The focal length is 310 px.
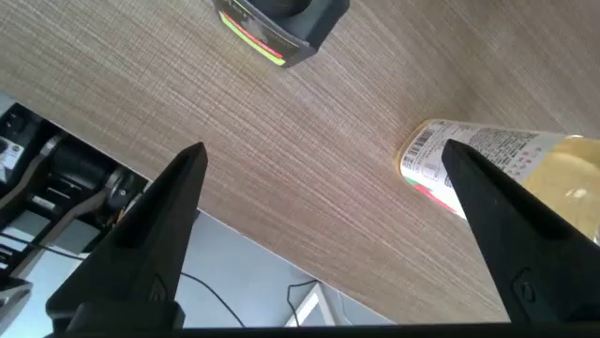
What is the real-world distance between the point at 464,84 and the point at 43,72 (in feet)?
1.070

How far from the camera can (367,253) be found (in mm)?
288

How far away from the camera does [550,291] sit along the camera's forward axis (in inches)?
2.81

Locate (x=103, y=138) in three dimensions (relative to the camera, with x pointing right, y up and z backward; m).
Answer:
(-0.143, 0.022, -0.223)

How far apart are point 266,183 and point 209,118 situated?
6.8cm

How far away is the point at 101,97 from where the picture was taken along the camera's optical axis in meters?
0.217

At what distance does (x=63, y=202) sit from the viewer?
0.693m

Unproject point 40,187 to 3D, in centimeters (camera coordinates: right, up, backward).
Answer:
(-57.6, -4.3, -67.9)

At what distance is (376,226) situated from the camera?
0.284 m

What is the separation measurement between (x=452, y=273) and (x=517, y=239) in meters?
0.265

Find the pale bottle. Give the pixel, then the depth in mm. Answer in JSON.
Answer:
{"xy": [427, 161], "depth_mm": 224}

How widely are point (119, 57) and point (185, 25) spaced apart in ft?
0.167

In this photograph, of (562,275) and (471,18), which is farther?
(471,18)

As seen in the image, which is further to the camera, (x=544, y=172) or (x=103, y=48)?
(x=103, y=48)

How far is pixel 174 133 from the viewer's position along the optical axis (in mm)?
232

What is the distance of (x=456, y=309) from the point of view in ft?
1.069

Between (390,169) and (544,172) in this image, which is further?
(390,169)

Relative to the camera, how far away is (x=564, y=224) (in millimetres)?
78
